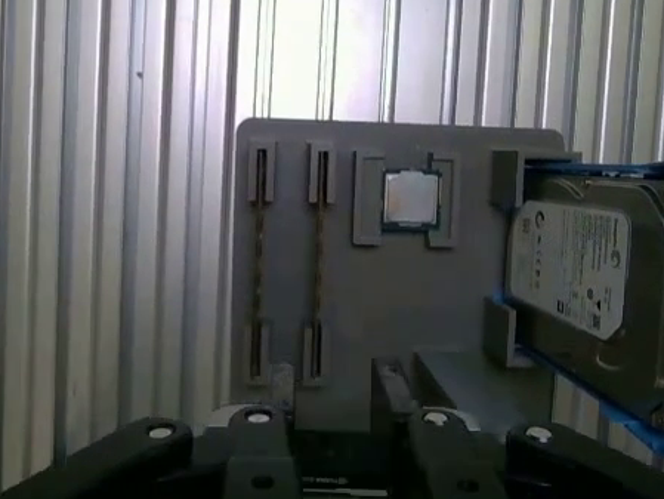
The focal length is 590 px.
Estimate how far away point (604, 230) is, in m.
0.265
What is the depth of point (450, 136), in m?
0.363
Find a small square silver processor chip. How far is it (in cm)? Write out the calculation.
Location: (411, 193)
Opposite edges: (410, 228), (413, 171)
Size in pixels = √((413 - 410)² + (228 - 171)²) = 57 px
True size ≈ 3.5 cm
Distance from the camera = focal length · true size / size in pixels = 590 · 3.5 / 57 = 36.2 cm
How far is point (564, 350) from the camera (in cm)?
29.5
